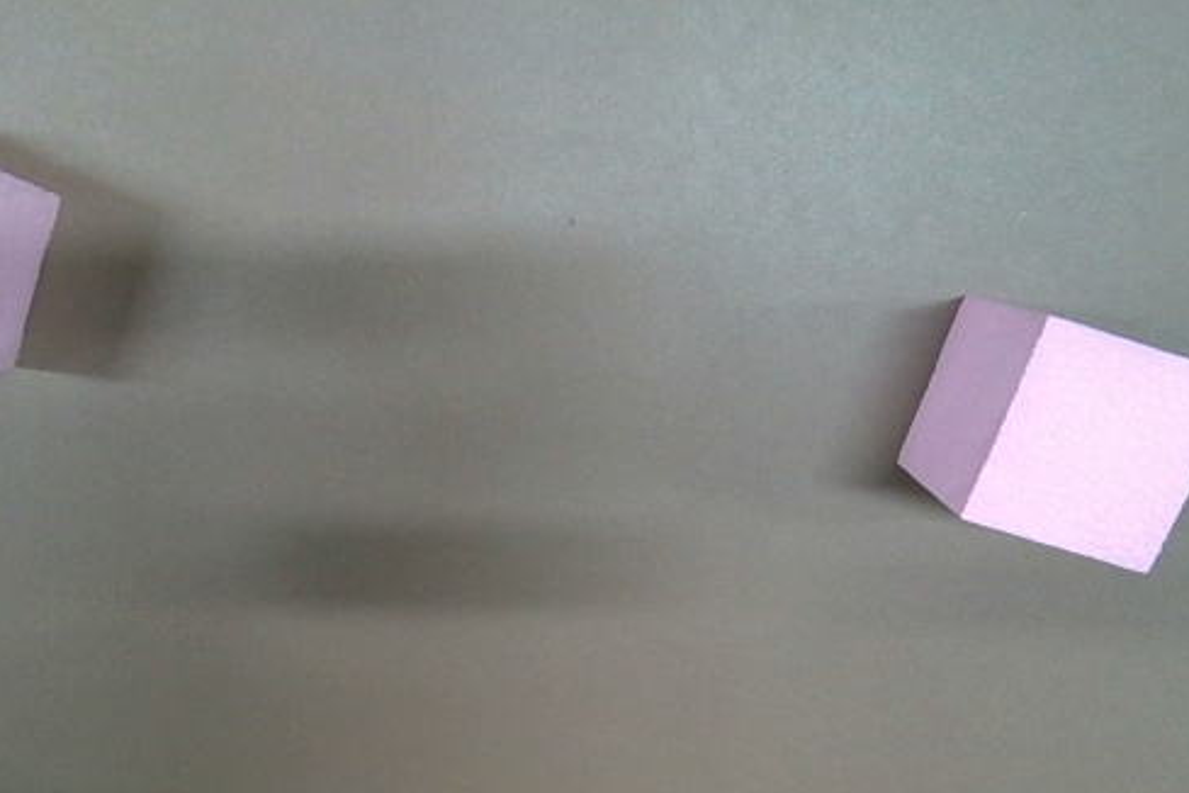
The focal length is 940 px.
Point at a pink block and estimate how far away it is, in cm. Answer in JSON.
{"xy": [1061, 431], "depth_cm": 25.4}
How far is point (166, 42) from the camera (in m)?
0.293
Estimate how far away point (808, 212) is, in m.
0.298
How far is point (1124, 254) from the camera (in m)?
0.297
